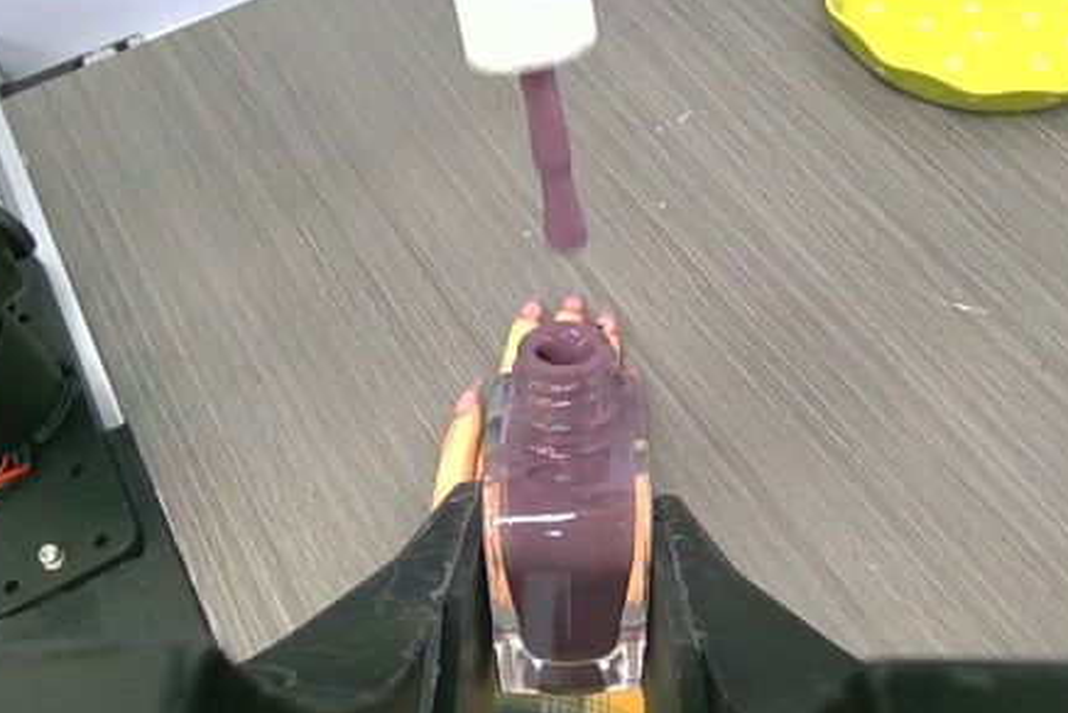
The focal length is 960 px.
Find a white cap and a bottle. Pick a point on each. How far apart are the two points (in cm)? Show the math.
White cap: at (527, 23), depth ≈ 10.7 cm
Bottle: at (567, 479), depth ≈ 11.1 cm
Gap across the image ≈ 5.1 cm
Depth gap = 11.1 - 10.7 = 0.4 cm
Straight-line distance = √(gap across the image² + depth gap²) = √(5.1² + 0.4²) = 5.1 cm
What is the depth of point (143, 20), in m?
0.65
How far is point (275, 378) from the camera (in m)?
0.46
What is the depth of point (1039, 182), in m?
0.50
